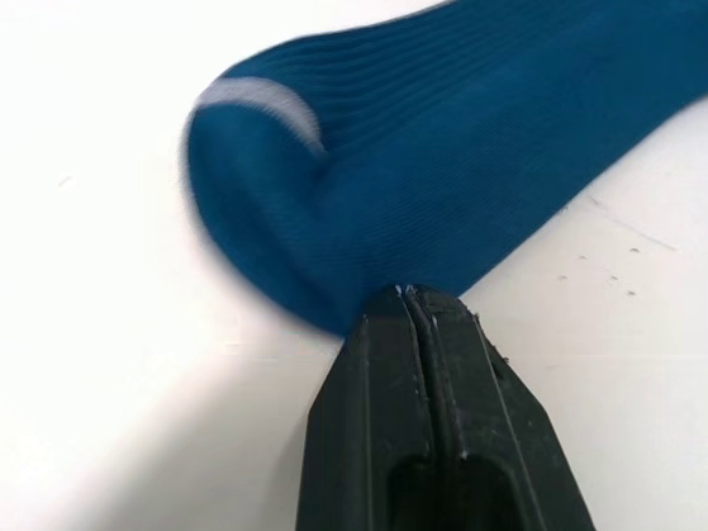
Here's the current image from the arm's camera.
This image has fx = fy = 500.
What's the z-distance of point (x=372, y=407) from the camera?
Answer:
61 mm, roughly.
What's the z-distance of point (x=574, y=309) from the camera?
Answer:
105 mm, roughly.
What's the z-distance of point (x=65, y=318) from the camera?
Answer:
98 mm, roughly.
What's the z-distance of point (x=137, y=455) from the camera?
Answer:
86 mm, roughly.
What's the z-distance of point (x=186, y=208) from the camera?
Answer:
108 mm, roughly.
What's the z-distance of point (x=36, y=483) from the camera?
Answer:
84 mm, roughly.
